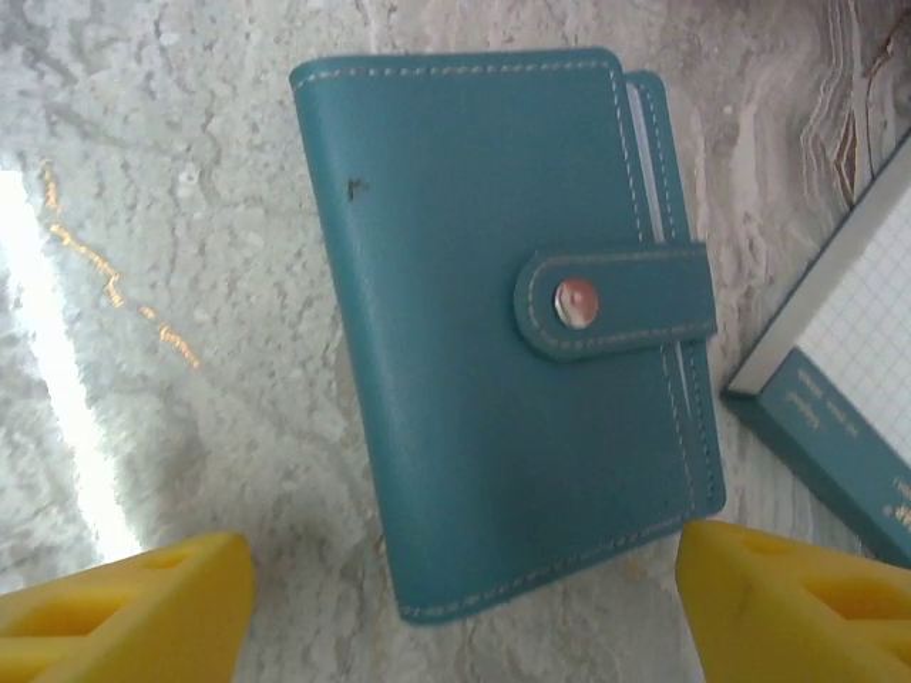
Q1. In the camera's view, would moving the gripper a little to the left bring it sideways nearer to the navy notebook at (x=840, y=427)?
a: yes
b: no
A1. b

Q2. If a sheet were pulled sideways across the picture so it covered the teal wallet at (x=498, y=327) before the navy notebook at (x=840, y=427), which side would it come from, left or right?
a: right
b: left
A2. b

